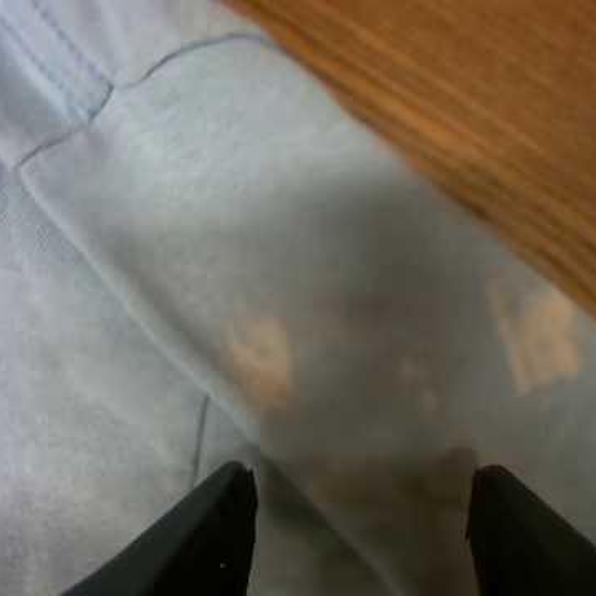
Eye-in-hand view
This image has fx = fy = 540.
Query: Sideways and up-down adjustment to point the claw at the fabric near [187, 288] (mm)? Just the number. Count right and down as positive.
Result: [-34, -28]
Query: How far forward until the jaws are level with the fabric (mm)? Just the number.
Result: 26
